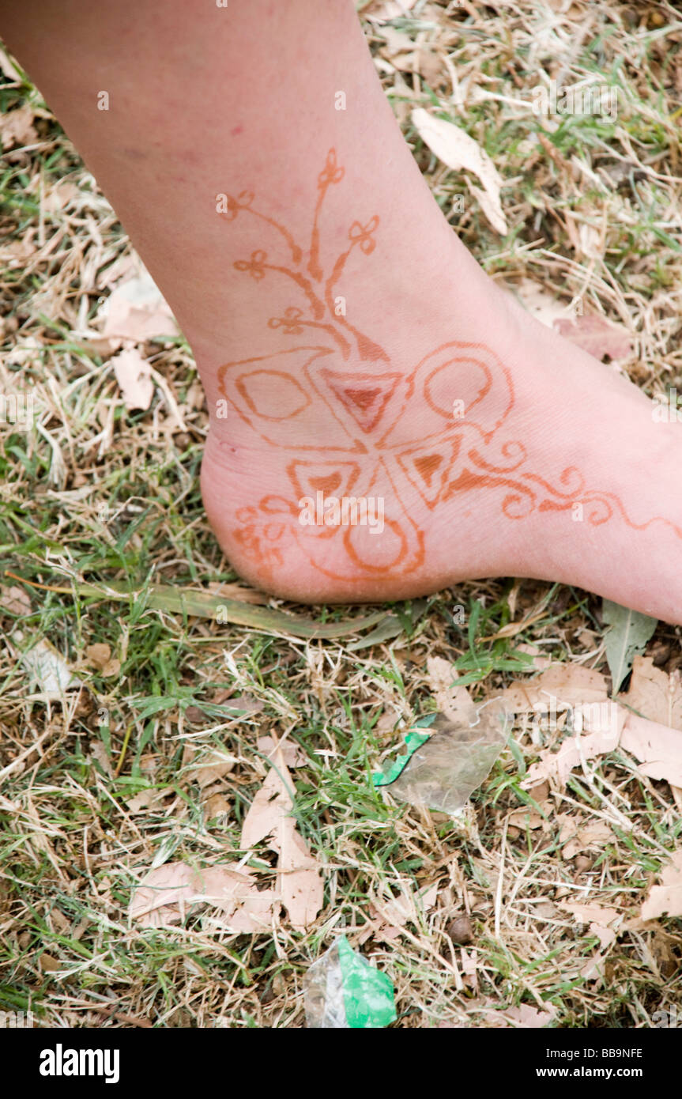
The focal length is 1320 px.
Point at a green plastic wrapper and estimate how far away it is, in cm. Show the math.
Location: (446, 758)
Endpoints: (392, 794), (510, 715)
Apparent size = sqrt((510 - 392)^2 + (794 - 715)^2) = 142 px
True size ≈ 4.8 cm
Depth = focal length * true size / apparent size = 1320 * 4.8 / 142 = 44.6 cm
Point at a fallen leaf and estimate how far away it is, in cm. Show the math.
Location: (284, 844)
Endpoints: (276, 752), (309, 926)
Apparent size = sqrt((309 - 276)^2 + (926 - 752)^2) = 177 px
True size ≈ 5.9 cm
Depth = focal length * true size / apparent size = 1320 * 5.9 / 177 = 44.0 cm
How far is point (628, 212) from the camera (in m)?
0.509
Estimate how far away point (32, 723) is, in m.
0.461
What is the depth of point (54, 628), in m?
0.470
